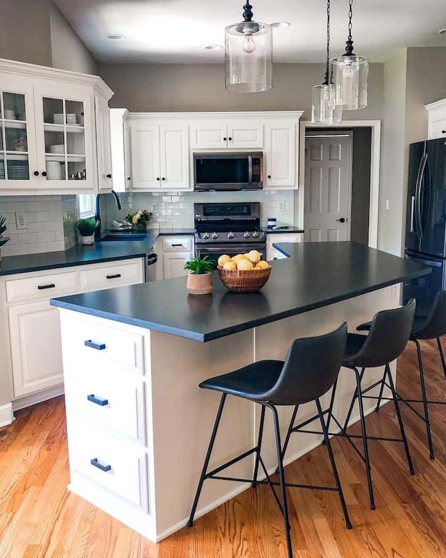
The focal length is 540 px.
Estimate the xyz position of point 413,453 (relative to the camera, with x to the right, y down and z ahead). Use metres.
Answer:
(1.01, 0.92, 2.87)

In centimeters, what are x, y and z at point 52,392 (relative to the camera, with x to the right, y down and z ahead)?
(-116, 77, 368)

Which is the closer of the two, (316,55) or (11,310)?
(11,310)

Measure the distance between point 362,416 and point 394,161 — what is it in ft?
14.2

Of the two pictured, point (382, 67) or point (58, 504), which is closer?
point (58, 504)

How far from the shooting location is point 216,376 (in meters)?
2.32

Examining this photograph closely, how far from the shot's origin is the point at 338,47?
571 cm

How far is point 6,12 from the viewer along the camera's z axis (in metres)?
3.72

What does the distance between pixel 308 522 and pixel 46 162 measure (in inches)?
113

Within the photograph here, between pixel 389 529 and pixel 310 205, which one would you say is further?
pixel 310 205

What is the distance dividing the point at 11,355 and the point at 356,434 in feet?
6.93

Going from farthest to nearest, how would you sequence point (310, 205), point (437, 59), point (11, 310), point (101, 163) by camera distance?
point (310, 205) → point (437, 59) → point (101, 163) → point (11, 310)

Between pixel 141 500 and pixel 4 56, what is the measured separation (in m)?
3.09

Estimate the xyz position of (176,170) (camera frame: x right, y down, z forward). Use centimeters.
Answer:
(-51, -121, 605)

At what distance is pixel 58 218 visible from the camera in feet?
13.7

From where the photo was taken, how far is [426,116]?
5.79m

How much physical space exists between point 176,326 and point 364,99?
5.35ft

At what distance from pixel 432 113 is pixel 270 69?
4.05m

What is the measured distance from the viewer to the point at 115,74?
6207 millimetres

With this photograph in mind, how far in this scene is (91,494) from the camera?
243 cm

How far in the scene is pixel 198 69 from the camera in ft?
20.5

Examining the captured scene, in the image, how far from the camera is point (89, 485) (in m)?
2.44

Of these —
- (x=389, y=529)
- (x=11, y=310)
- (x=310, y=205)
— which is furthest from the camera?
(x=310, y=205)
